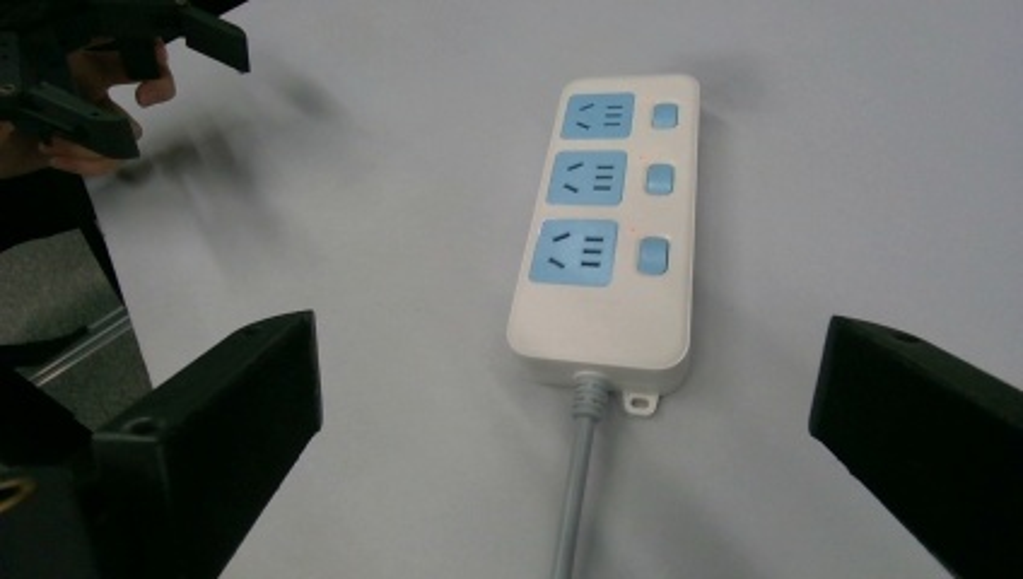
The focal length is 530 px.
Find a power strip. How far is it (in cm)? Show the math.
Location: (601, 307)
Edge pixels: (529, 238), (690, 246)
Size in the image = √((690 - 529)² + (246 - 238)²) = 161 px
Actual size ≈ 6.8 cm
Depth = focal length · actual size / size in the image = 530 · 6.8 / 161 = 22.4 cm
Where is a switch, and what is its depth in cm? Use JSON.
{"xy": [652, 244], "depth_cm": 21.6}
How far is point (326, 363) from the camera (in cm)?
25.7
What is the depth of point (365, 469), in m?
0.223
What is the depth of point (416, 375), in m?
0.242
